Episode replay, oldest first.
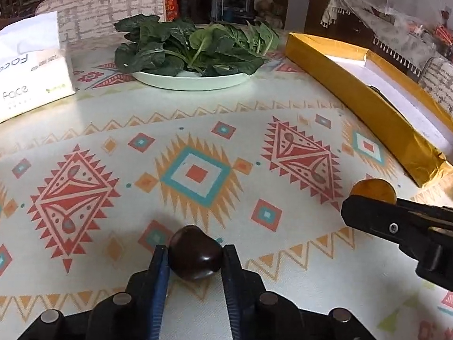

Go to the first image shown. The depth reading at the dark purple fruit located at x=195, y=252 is 11.2 cm.
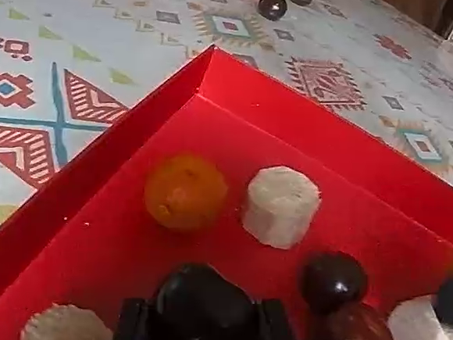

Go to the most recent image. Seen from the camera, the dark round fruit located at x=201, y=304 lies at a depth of 11.3 cm.
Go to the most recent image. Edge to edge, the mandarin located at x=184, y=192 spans 3.2 cm.
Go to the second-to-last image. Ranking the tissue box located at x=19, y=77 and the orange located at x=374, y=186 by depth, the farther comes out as the tissue box.
